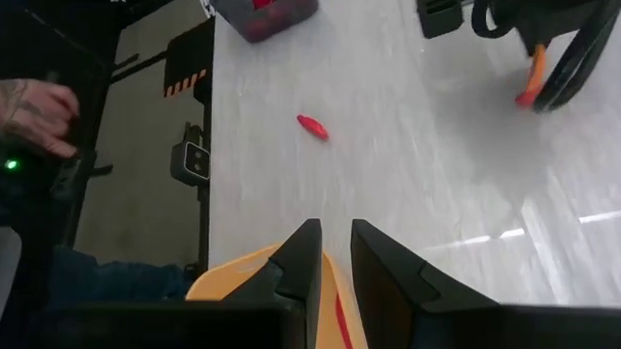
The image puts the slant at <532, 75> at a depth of 30.5 centimetres.
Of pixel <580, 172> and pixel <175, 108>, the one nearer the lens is pixel <580, 172>.
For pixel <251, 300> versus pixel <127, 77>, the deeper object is pixel <127, 77>.
